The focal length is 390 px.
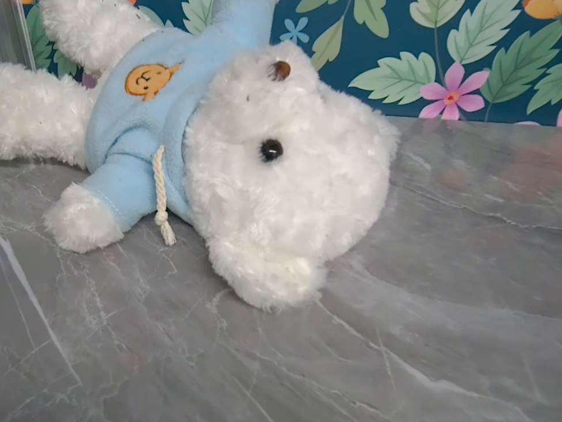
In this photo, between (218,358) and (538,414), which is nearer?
(218,358)

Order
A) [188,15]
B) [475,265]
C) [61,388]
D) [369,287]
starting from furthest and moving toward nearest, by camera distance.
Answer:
1. [188,15]
2. [475,265]
3. [369,287]
4. [61,388]

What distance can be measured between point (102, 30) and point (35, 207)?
0.137 metres

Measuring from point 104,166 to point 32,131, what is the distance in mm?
77

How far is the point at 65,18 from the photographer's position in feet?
0.913

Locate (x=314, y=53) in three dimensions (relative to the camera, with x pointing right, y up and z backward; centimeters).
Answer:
(2.8, 15.1, -43.1)

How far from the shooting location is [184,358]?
19.4cm

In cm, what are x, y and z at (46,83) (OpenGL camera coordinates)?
(-17.1, 9.0, -25.3)

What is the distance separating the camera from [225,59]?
25.1 centimetres

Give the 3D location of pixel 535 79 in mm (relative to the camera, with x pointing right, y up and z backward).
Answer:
(231, 117, -467)

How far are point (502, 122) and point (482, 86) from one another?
47 millimetres

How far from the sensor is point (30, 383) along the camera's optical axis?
0.538ft

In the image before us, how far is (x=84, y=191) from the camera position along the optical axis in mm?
209

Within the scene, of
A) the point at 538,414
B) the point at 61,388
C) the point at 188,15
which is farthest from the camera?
the point at 188,15

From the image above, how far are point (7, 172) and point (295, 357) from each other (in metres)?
0.265

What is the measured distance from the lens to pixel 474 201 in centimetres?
34.9

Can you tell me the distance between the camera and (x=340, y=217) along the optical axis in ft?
0.726

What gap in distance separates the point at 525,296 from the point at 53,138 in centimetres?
32.2

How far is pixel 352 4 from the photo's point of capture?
41.0cm

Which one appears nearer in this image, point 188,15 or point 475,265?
point 475,265

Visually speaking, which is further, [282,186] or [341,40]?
[341,40]

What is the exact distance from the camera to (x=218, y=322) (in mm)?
214

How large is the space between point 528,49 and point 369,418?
1.271 feet
